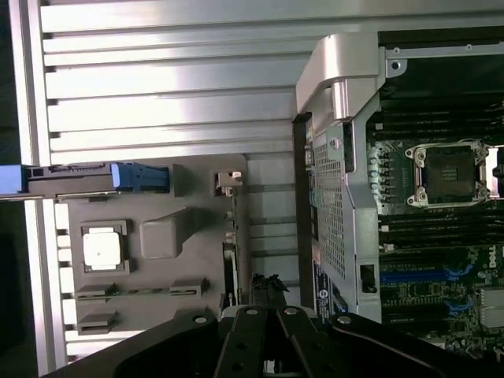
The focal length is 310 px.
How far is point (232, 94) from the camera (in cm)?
37.6
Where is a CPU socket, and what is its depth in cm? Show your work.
Location: (450, 173)
Edge pixels: (415, 174), (485, 173)
Size in the image = √((485 - 415)² + (174 - 173)²) = 70 px
True size ≈ 8.1 cm
Depth = focal length × true size / size in the image = 310 × 8.1 / 70 = 35.9 cm
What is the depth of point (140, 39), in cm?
37.3
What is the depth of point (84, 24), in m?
0.37
